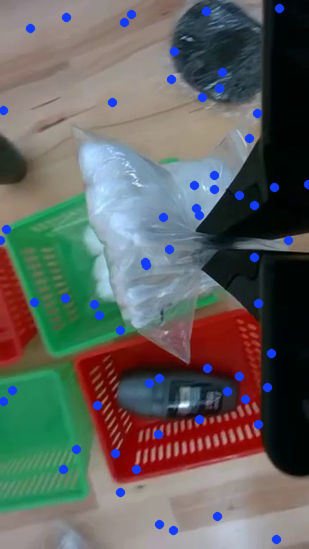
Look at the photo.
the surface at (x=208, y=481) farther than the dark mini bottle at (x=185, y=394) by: 0.042 m
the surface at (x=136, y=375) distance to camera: 0.243 m
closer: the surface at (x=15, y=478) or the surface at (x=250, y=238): The surface at (x=250, y=238)
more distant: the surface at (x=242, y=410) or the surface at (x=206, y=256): The surface at (x=242, y=410)
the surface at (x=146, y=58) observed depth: 0.259 m
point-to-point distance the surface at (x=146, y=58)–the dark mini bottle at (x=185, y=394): 0.308 m
